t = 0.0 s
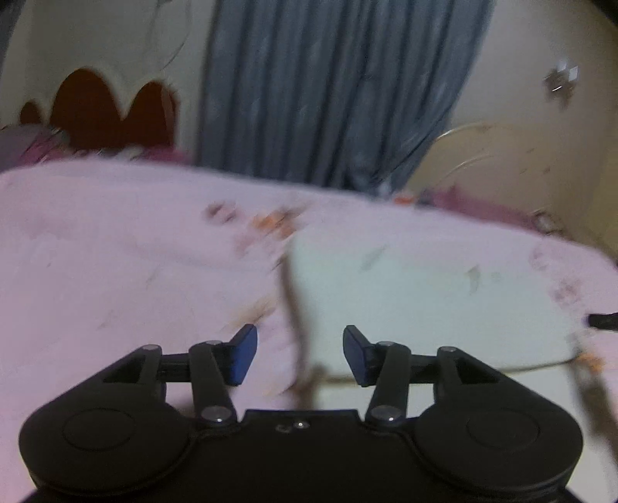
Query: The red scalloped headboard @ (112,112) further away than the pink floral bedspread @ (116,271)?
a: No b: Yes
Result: b
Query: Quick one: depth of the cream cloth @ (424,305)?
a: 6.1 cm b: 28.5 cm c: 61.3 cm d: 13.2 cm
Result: b
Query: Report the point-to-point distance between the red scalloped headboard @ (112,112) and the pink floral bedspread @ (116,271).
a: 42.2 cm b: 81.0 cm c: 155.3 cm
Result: c
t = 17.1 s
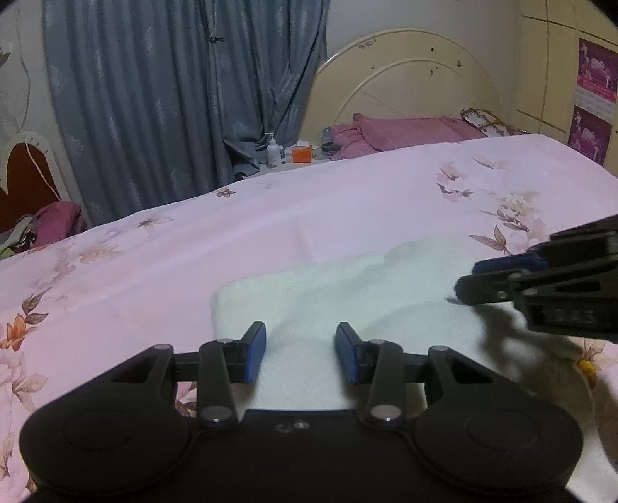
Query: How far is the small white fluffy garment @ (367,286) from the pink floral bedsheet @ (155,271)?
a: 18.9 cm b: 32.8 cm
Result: a
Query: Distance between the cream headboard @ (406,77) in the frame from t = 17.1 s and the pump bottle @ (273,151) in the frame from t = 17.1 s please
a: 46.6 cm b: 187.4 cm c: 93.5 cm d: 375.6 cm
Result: c
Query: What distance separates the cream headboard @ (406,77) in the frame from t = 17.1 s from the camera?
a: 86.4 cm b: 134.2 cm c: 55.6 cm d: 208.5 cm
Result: b
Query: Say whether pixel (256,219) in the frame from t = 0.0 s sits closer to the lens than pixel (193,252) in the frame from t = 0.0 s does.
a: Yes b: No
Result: b
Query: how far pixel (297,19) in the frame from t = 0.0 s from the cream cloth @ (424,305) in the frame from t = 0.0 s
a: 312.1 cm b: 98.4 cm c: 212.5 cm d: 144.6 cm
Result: d
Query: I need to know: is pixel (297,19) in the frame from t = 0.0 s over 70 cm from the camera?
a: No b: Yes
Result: b
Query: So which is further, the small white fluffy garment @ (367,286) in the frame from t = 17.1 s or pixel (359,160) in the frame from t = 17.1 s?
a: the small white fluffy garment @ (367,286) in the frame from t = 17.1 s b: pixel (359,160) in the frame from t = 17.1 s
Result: b
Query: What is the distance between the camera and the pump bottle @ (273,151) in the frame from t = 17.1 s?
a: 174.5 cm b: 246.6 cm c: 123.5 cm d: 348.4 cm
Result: c
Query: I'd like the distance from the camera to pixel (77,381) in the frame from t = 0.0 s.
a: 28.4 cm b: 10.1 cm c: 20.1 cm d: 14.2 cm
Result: d
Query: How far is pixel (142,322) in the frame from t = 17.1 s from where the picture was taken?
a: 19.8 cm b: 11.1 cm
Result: a
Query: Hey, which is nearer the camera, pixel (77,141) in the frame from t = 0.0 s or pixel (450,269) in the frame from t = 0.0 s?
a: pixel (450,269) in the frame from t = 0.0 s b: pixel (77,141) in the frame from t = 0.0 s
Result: a
